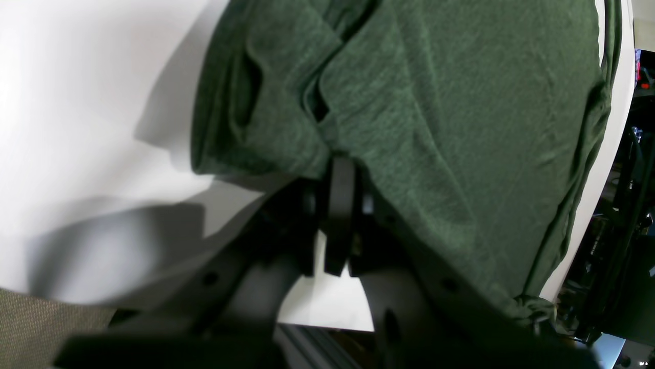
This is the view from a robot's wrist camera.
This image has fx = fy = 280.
Q: Distance of the surface at 224,281 from the lens (metres)? Return JSON.
A: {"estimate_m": 0.062}
Q: How far does the surface at 99,68 lie from the point of view of this shot (metres)? Return JSON.
A: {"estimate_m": 0.076}
Q: The surface at 15,81 is how far from the camera (metres)? Return JSON.
A: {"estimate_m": 0.067}
Q: What is the distance between the camera and the surface at 226,317 (metres)? Return JSON.
A: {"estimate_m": 0.057}
Q: What's the distance from my viewpoint to the surface at 183,310 (metres)? Return JSON.
A: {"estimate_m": 0.054}
